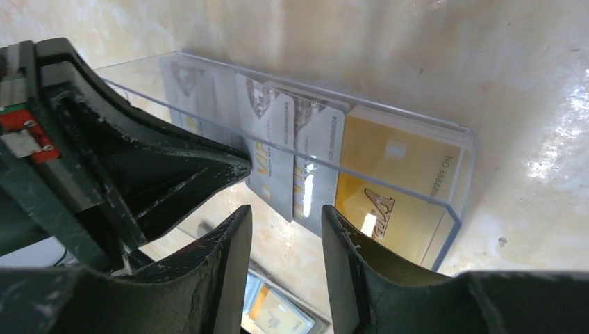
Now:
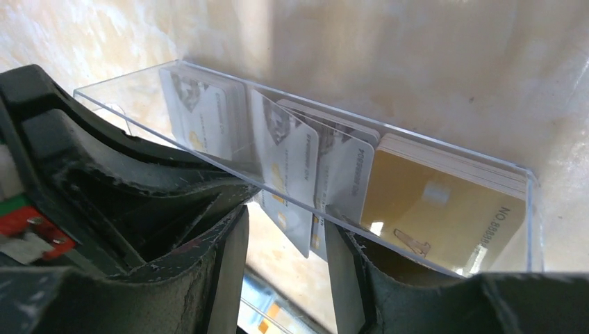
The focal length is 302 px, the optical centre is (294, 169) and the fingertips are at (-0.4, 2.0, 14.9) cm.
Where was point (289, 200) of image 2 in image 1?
[272, 169]
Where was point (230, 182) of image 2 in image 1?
[215, 158]
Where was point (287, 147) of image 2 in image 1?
[269, 119]
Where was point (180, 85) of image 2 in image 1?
[178, 72]
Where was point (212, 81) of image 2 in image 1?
[207, 67]
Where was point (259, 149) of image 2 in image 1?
[244, 126]
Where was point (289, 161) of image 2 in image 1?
[271, 133]
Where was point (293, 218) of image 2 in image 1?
[276, 185]
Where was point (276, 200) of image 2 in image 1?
[260, 173]
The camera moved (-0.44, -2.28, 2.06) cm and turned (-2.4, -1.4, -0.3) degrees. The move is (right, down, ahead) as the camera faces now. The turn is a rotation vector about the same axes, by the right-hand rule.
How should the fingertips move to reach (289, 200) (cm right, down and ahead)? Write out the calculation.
Same point in image 1: (272, 169)
Lens distortion: small
Without the rotation = (272, 169) rotated by (2.4, 1.4, 0.3) degrees = (279, 156)
Disparity in y = 156 - 200 = -44 px
Pixels from centre = 156 - 169 = -13 px
Depth = (focal length * move down - pixels from centre * move ahead) / disparity = (302 * (-2.28) - (-13) * 2.06) / (-44) = (-688.56 - (-26.78)) / (-44) = -661.78 / (-44) = 15.0 cm
Right of the camera = (x - centre x) * depth / focal length = (289 - 294) * 15.0 / 302 = -0.2 cm
Down from the camera = (y - centre y) * depth / focal length = (200 - 169) * 15.0 / 302 = 1.5 cm
From the fingertips = (right, down, depth) - fingertips = (-0.2, 1.5, 15.0) - (-0.4, 2.0, 14.9) = (0.2, -0.5, 0.1) cm
If I closed now, would that point be between the fingertips? yes
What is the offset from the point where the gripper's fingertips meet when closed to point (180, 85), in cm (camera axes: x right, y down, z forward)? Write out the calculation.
Same point in image 1: (178, 72)
Lens distortion: small
Without the rotation = (178, 72) rotated by (2.4, 1.4, 0.3) degrees = (185, 58)
Disparity in y = 58 - 85 = -27 px
Pixels from centre = 58 - 169 = -111 px
Depth = (focal length * move down - pixels from centre * move ahead) / disparity = (302 * (-2.28) - (-111) * 2.06) / (-27) = (-688.56 - (-228.66)) / (-27) = -459.9 / (-27) = 17.0 cm
Right of the camera = (x - centre x) * depth / focal length = (180 - 294) * 17.0 / 302 = -6.4 cm
Down from the camera = (y - centre y) * depth / focal length = (85 - 169) * 17.0 / 302 = -4.7 cm
From the fingertips = (right, down, depth) - fingertips = (-6.4, -4.7, 17.0) - (-0.4, 2.0, 14.9) = (-6.0, -6.7, 2.1) cm
If I closed now, would that point be between the fingertips? no
